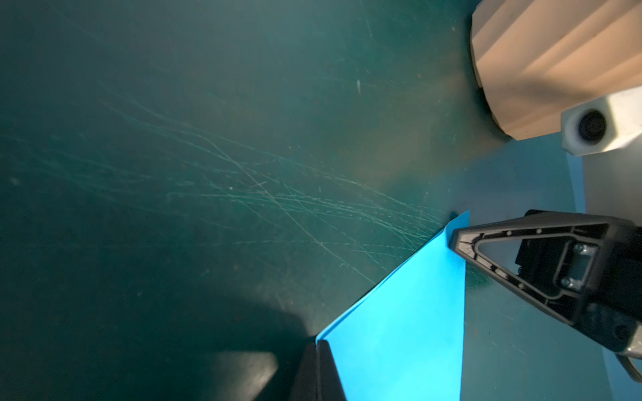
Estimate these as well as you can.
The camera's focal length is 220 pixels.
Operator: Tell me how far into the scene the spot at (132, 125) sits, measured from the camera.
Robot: 0.075 m
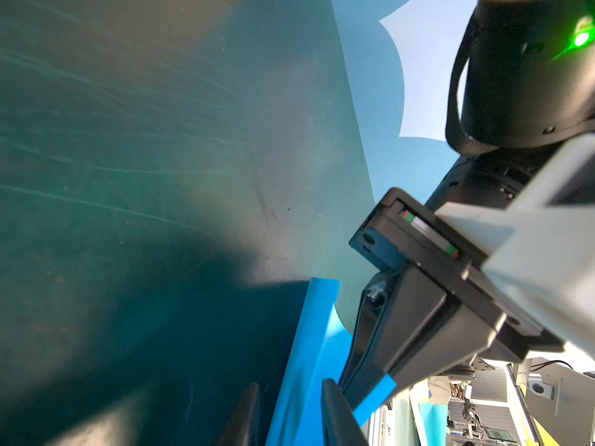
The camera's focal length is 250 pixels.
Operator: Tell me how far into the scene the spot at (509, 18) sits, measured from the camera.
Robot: 0.106 m
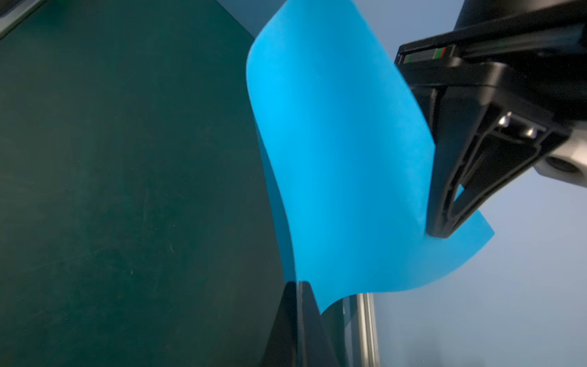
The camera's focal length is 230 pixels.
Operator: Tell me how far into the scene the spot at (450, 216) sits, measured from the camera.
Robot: 0.129 m
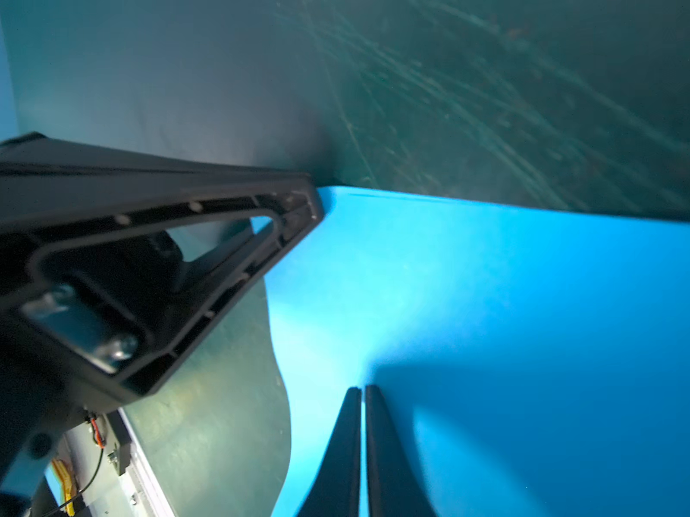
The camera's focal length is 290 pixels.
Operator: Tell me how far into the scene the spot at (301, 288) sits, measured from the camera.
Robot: 0.112 m
